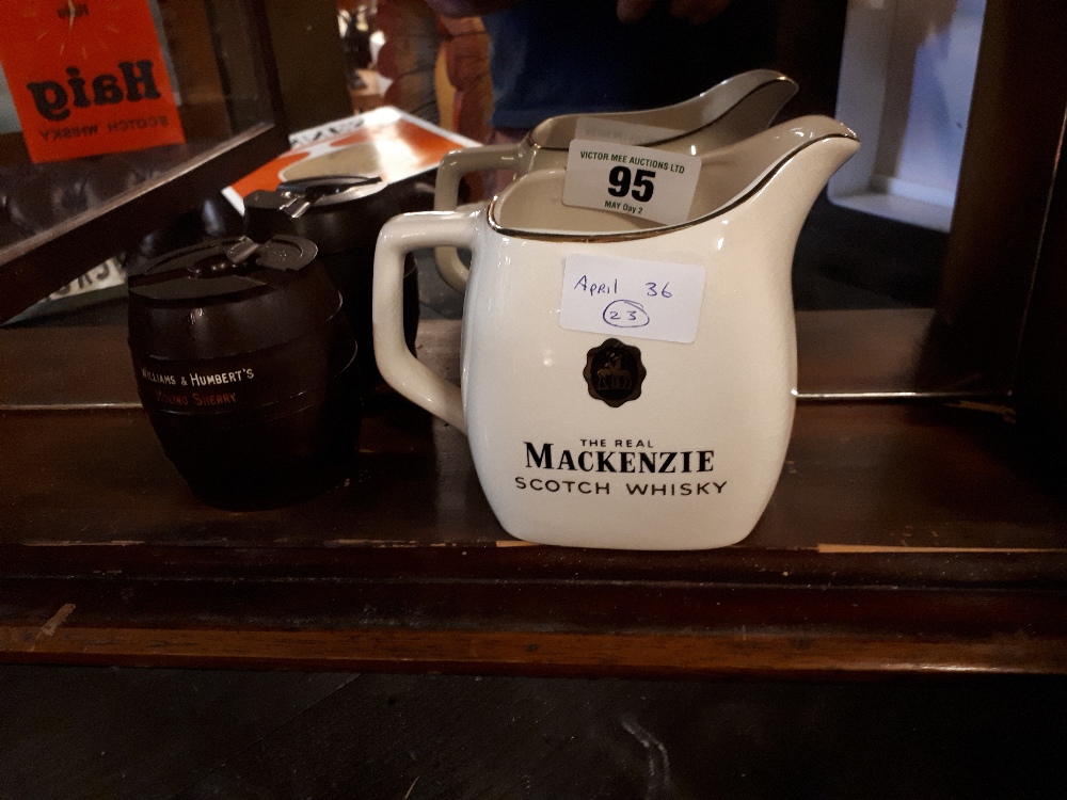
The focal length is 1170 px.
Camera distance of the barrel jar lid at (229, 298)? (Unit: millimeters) approx. 456 mm
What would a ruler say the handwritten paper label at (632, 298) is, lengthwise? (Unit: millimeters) approx. 50 mm
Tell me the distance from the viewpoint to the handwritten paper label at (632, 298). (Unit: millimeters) approx. 422 mm
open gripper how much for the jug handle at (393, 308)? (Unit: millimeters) approx. 48 mm
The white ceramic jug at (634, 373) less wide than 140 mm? nope
